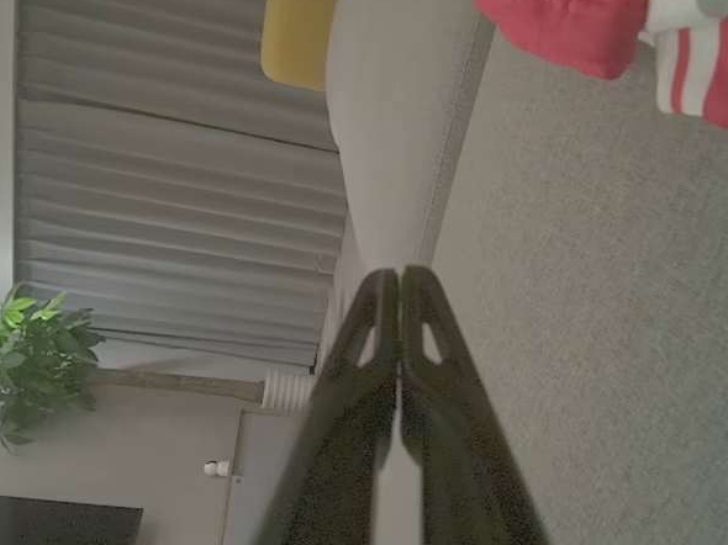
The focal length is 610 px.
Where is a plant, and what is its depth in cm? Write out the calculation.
Location: (27, 360)
Edge pixels: (2, 306), (56, 410)
Apparent span = √((56 − 2)² + (410 − 306)²) = 117 px
True span ≈ 67.0 cm
Distance from the camera = focal length × true span ÷ apparent span = 610 × 67.0 ÷ 117 = 349.3 cm
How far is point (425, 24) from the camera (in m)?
0.736
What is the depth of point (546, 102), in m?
0.290
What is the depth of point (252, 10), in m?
3.677
